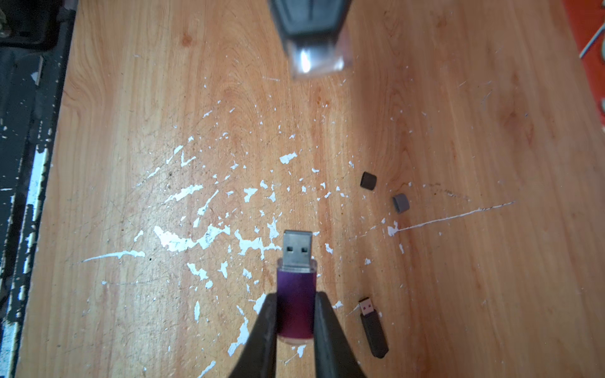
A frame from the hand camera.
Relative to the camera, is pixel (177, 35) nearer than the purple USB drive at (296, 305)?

No.

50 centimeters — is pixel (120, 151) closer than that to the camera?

Yes.

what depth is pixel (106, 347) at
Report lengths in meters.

0.185

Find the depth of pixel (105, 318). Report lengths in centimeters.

18.9

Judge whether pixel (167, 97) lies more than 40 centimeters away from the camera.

No.

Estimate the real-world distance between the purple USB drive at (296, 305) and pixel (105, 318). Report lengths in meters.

0.206

